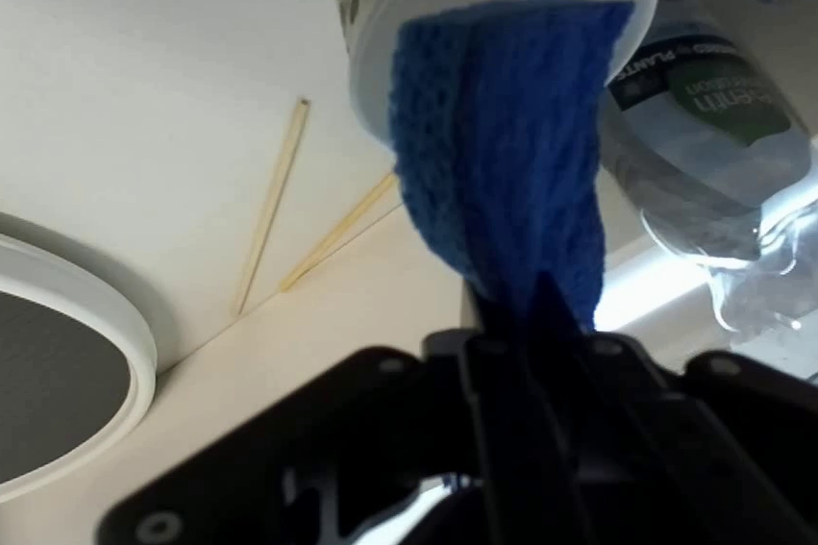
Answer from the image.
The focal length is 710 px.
[INFO] the blue sponge @ (499, 69) width (millimetres): 44
[INFO] range to the blue sponge @ (499, 69) (millimetres): 134
